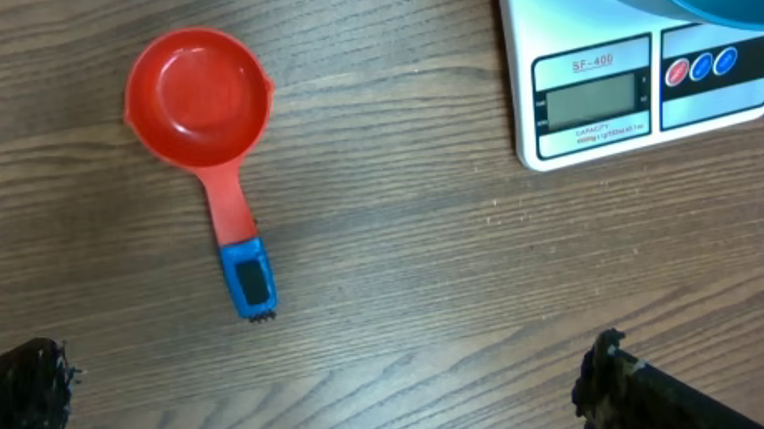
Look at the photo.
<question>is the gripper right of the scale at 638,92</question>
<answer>Nope</answer>
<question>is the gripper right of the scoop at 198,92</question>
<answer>Yep</answer>
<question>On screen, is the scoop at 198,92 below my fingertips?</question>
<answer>Nope</answer>
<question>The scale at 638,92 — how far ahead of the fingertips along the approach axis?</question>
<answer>20.9 cm</answer>
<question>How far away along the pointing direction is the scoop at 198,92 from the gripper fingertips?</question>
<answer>18.7 cm</answer>
